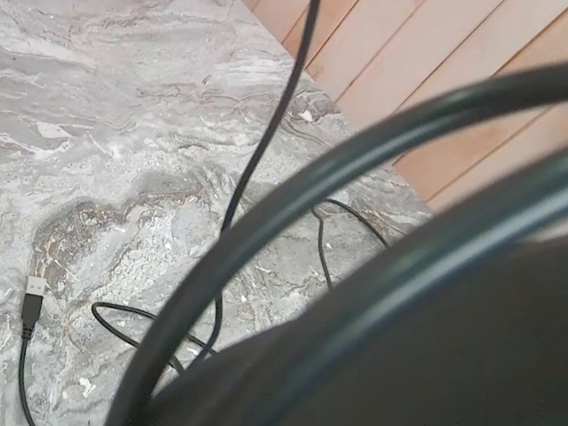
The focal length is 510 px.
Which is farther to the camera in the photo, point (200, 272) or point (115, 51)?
point (115, 51)

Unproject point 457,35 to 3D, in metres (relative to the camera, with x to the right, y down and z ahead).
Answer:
(0.197, -0.205, 0.741)

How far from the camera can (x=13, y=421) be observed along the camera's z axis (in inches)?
12.71

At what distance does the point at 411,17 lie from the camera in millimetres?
756

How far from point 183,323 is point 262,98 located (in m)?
0.632

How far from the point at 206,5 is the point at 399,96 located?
0.294 meters

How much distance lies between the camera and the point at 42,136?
461 millimetres

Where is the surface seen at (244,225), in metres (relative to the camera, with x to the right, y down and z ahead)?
(-0.006, 0.002, 0.080)

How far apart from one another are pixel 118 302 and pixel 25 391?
109mm

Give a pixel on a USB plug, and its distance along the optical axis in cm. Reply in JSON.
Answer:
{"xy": [36, 292], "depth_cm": 37.9}

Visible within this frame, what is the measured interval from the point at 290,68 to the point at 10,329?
0.540 m

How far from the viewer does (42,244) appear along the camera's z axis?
404 mm

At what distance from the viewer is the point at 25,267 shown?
0.384m

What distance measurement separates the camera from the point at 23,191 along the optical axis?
0.419 metres

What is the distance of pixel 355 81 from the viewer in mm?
821

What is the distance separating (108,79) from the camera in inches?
21.88

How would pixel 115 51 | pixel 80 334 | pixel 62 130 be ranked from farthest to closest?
pixel 115 51, pixel 62 130, pixel 80 334
